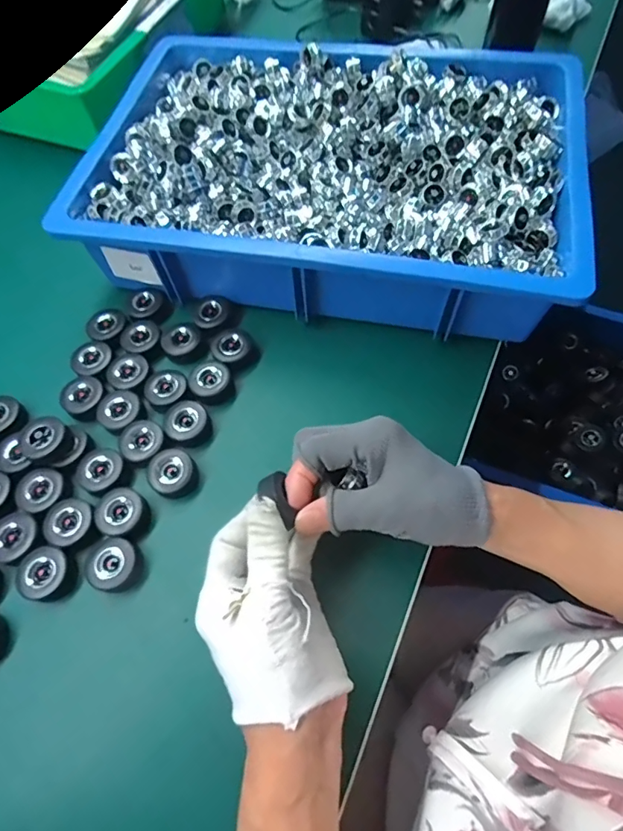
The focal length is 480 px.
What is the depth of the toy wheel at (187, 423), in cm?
41.2
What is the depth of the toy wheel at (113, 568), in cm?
36.1
